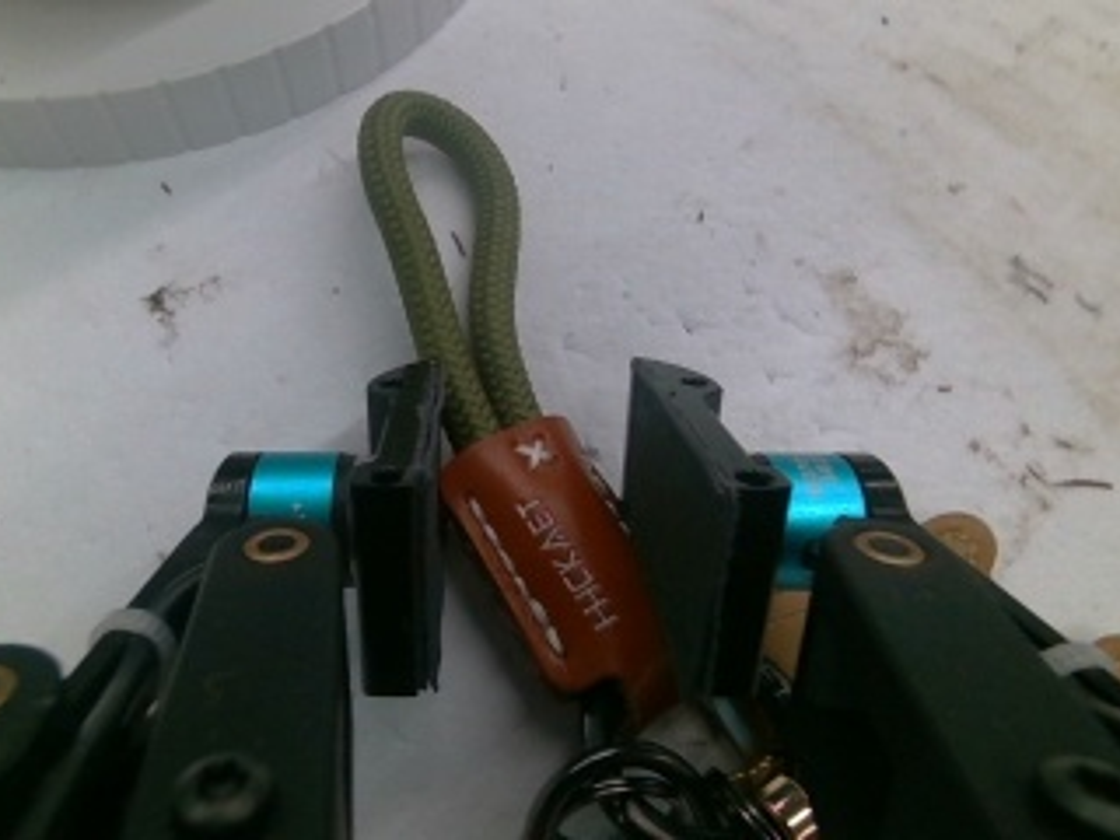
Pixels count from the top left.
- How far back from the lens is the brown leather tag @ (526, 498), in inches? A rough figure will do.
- 4 inches.
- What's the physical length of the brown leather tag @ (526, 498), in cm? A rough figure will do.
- 4 centimetres.
